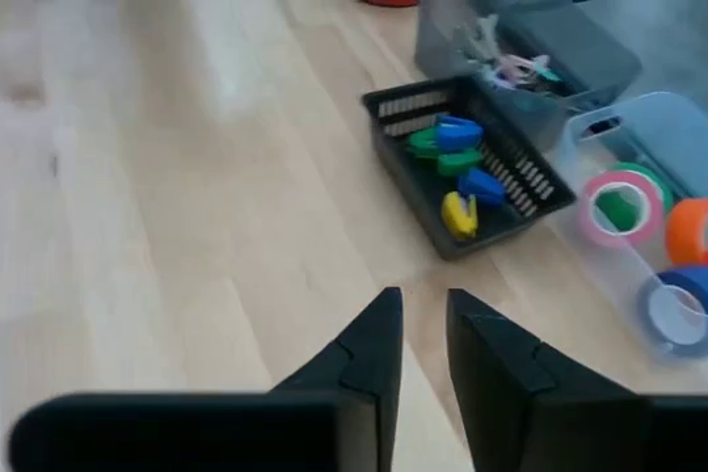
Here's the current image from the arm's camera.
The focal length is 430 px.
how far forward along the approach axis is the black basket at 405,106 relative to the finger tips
~28.9 centimetres

